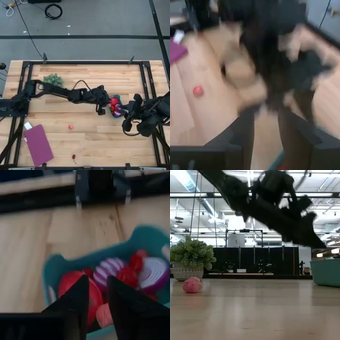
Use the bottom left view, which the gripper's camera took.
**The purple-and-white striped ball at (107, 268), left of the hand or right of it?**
right

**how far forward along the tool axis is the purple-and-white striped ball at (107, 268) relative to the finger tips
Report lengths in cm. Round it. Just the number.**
7

